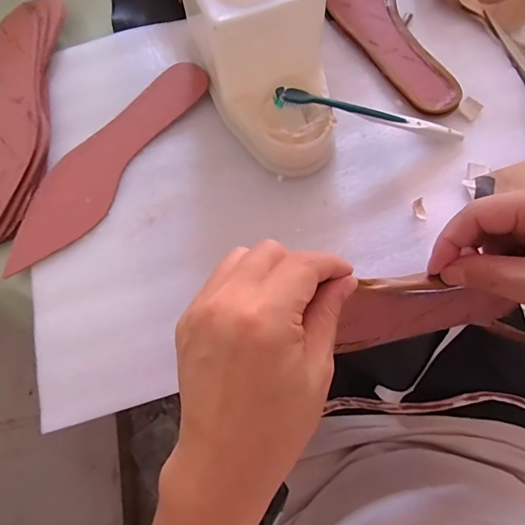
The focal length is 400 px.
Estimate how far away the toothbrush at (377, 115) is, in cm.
36.2
